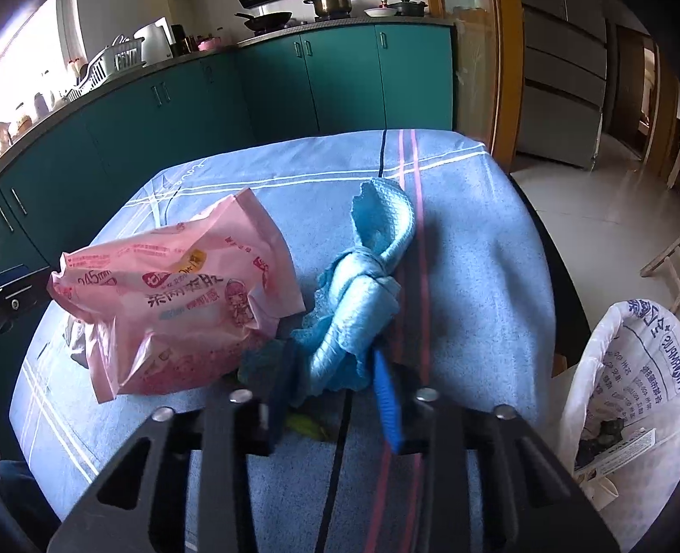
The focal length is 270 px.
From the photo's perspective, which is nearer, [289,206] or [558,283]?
[289,206]

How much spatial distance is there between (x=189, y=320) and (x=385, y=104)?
5.398ft

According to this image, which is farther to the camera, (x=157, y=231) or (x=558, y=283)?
(x=558, y=283)

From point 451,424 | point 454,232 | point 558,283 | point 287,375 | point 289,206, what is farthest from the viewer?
point 558,283

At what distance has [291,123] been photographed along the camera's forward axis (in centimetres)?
148.2

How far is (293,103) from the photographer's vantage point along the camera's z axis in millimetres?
1370

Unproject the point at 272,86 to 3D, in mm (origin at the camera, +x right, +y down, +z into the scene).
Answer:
(-404, -1152, 1280)

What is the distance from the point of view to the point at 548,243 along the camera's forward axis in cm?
77.6

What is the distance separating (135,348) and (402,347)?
0.125m

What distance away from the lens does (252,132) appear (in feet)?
4.827

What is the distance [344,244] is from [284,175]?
0.137m

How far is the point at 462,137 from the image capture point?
0.732 ft

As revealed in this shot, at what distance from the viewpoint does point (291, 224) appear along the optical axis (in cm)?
20.6

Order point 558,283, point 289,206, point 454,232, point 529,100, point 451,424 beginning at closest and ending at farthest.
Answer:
point 451,424
point 454,232
point 289,206
point 558,283
point 529,100

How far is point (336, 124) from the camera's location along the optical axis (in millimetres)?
1471

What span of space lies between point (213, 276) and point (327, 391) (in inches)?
2.97

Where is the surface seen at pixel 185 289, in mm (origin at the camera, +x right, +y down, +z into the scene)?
(-67, 6, 103)

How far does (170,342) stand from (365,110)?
1657 millimetres

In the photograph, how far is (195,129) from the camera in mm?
964

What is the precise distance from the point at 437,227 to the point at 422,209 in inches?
0.87

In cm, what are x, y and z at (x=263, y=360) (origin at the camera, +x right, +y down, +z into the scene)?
(-3.5, 3.8, 11.4)

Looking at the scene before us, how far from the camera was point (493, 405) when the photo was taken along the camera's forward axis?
0.098m
